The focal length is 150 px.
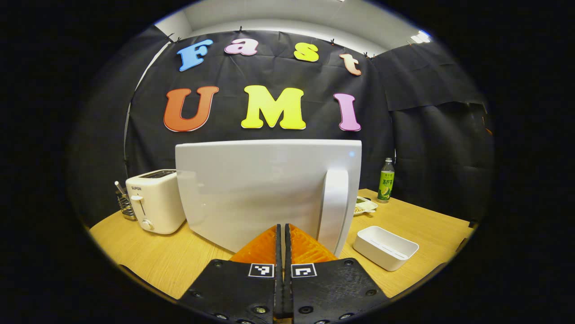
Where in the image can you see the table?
(427, 221)

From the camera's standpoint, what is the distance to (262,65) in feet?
2.16

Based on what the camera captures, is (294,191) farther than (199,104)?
No

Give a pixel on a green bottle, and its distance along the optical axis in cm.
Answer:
[386, 179], 45.3 cm

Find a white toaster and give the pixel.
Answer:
[155, 200]

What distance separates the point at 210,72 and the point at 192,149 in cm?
74.6

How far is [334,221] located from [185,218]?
0.41 m

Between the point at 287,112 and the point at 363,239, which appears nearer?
the point at 363,239

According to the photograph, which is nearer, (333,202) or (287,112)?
(333,202)

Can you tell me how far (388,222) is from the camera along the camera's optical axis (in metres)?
0.32

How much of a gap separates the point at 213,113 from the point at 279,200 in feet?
2.21

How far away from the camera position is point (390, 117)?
81.0 cm

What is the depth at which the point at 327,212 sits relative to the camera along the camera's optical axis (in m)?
0.12

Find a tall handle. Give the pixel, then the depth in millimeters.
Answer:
[334,207], 117 millimeters

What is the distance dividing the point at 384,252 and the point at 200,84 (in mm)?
1008

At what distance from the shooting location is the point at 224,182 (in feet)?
0.57

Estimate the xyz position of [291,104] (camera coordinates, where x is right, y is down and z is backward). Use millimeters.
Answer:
(33, -381, -735)

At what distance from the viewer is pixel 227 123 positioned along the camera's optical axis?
64.9 centimetres

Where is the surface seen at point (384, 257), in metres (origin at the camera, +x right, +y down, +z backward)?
(0.165, 0.174, -0.147)

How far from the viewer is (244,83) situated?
25.63 inches

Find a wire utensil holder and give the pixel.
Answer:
(126,204)

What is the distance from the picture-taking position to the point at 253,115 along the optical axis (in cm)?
68.7

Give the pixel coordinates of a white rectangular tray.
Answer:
[385,247]
